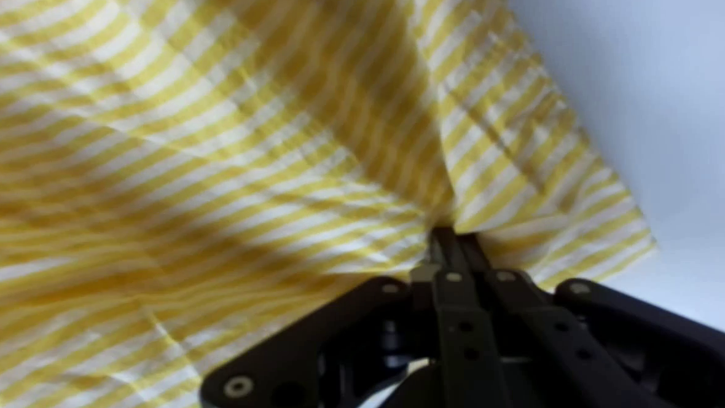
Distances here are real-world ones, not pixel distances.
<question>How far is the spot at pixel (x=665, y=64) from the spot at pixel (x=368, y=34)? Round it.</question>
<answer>about 10 cm</answer>
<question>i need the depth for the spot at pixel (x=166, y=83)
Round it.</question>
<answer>about 14 cm</answer>
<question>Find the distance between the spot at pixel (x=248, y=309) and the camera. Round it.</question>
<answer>about 17 cm</answer>
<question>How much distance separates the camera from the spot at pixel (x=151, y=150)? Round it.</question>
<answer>about 16 cm</answer>
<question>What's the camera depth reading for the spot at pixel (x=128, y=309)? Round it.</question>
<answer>about 16 cm</answer>
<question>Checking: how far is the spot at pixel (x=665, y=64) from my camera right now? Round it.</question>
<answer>about 15 cm</answer>
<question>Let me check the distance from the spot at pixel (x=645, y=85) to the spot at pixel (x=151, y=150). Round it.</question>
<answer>about 17 cm</answer>
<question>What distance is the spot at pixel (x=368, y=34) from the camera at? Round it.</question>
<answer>about 15 cm</answer>
